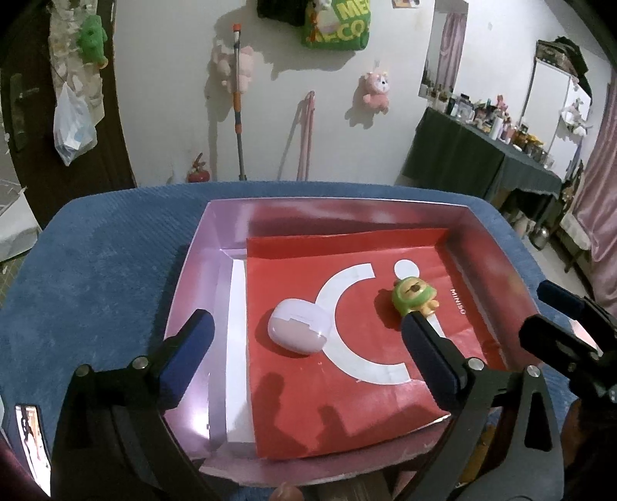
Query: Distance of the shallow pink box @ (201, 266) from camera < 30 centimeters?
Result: Yes
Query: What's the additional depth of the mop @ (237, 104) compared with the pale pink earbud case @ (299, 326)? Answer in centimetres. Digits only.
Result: 74.4
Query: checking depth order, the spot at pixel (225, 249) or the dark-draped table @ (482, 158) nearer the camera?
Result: spot at pixel (225, 249)
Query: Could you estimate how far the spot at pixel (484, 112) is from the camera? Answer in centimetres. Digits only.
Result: 110.8
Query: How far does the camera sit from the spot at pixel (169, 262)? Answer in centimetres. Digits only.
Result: 24.4
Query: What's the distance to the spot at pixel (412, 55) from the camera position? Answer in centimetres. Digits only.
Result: 95.7
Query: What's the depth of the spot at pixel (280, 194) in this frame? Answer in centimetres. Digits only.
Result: 35.0
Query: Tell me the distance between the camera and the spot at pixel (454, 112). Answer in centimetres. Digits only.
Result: 110.8
